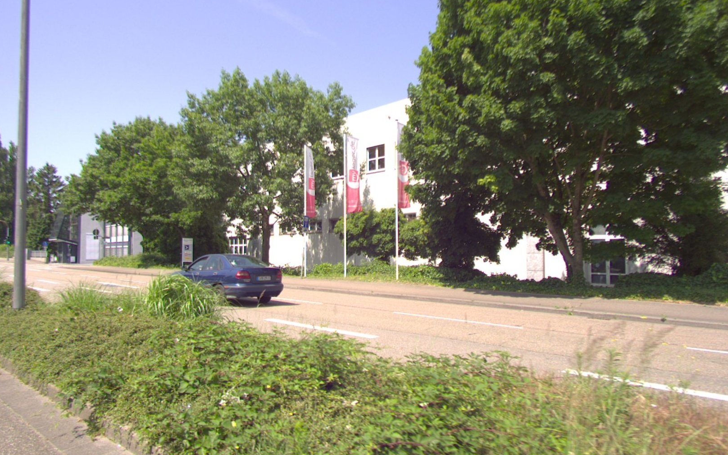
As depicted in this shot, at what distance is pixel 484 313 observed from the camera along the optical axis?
37.6 feet

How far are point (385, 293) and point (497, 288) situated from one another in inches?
165

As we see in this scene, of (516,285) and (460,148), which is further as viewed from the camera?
(516,285)

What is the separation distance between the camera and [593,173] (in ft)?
59.0

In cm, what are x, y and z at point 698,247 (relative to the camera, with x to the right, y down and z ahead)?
(1123, 68, 1571)

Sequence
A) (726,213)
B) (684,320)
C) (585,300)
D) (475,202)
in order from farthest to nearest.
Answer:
(475,202) > (726,213) > (585,300) > (684,320)

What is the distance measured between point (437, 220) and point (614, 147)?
7.36 meters

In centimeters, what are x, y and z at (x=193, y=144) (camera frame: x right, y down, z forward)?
(-1049, -491, 2714)

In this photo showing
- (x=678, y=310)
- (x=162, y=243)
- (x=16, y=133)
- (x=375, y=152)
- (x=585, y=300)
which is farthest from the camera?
(x=162, y=243)

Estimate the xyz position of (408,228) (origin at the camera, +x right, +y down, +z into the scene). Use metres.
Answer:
(2.32, 0.04, 23.57)

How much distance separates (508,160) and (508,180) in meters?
1.15

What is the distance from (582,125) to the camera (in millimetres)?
13735

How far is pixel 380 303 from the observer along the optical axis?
13.3 meters

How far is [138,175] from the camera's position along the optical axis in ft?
118

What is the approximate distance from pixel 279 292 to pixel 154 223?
40556mm

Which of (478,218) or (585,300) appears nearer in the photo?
(585,300)

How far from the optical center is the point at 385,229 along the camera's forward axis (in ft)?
81.1

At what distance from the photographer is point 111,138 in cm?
4572

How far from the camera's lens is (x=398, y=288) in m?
17.9

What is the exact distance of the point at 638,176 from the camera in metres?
16.7

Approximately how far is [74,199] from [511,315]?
48772 mm

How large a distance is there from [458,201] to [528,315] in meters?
9.35

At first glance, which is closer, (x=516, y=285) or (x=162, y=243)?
(x=516, y=285)
